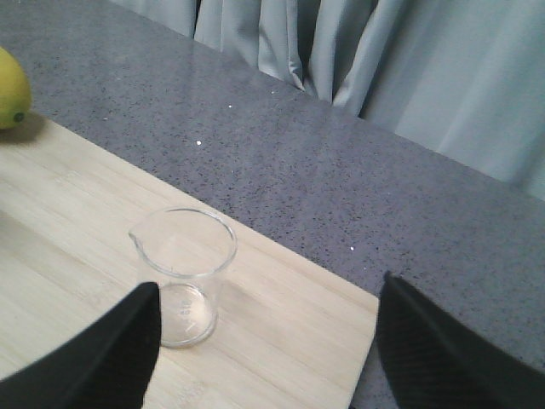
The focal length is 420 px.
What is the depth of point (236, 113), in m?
0.50
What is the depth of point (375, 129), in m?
0.56
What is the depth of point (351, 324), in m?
0.27
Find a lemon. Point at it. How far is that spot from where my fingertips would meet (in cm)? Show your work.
Where the fingertips would meet: pixel (277, 308), depth ≈ 11.7 cm
Lemon: pixel (15, 98), depth ≈ 31.2 cm
Ahead = object depth − fingertip depth = 31.2 − 11.7 = 19.5 cm
Right of the fingertips ≈ -19.3 cm
Down from the fingertips ≈ -10.4 cm
Straight-line distance = √(ahead² + right² + down²) = √(19.5² + (-19.3)² + (-10.4)²) = 29.3 cm
